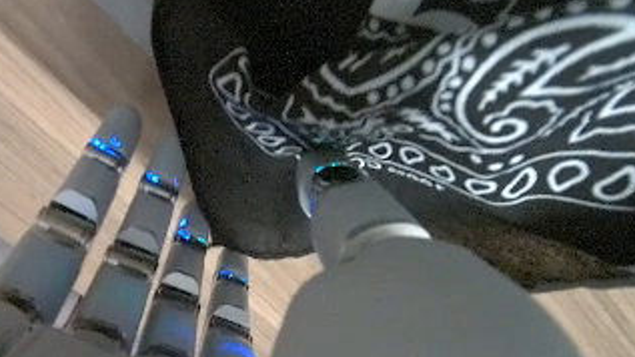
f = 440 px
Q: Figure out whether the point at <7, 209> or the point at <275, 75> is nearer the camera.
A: the point at <275, 75>
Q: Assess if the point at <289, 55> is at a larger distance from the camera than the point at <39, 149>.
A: nope
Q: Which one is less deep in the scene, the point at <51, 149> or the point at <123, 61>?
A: the point at <123, 61>
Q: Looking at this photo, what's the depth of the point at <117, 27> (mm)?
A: 152 mm
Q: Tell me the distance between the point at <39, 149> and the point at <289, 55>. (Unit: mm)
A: 166 mm
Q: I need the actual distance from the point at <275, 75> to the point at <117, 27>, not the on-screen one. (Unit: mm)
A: 71 mm
